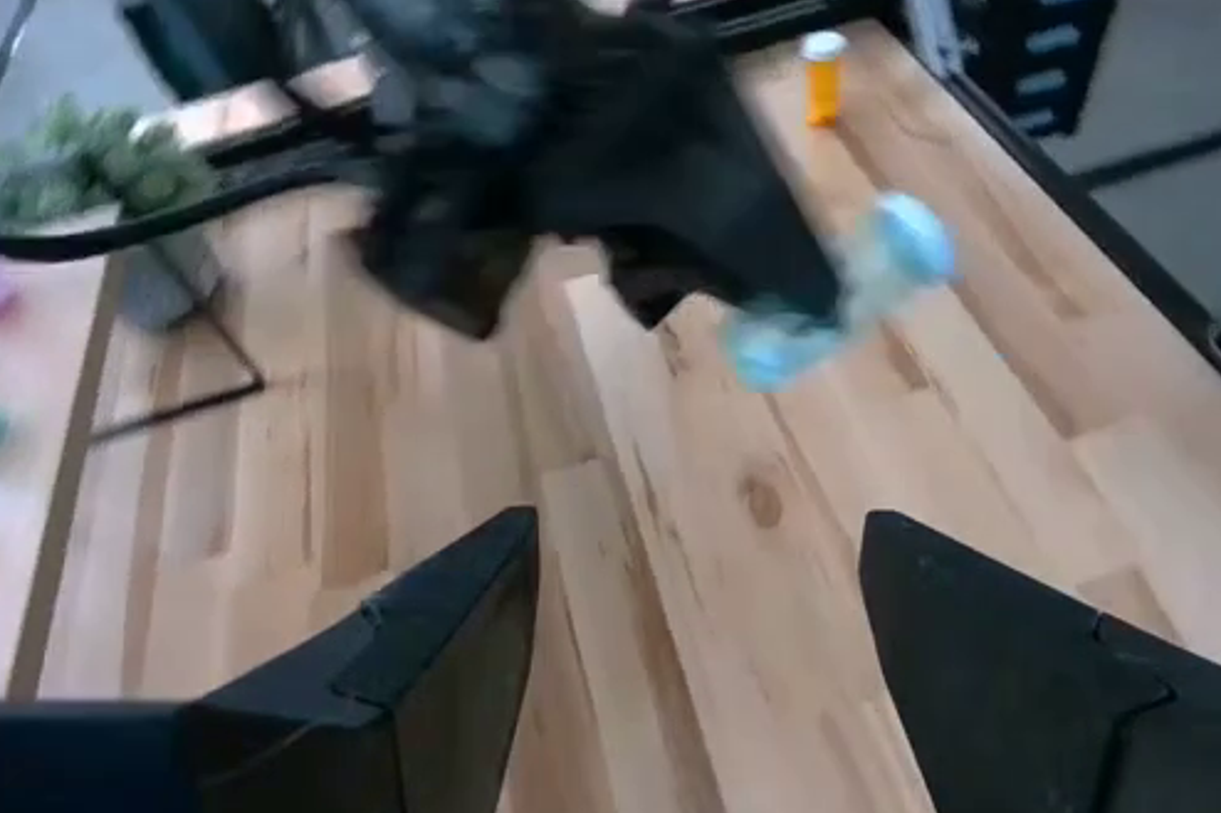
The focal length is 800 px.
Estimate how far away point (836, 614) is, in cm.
37.4
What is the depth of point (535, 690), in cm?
37.2
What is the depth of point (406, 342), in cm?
51.9
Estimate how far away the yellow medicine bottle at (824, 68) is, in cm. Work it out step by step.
True size: about 6.2 cm
Opposite edges: (824, 33), (824, 124)
Size in the image = 124 - 33 = 91 px
Distance = focal length * true size / size in the image = 800 * 6.2 / 91 = 54.5 cm
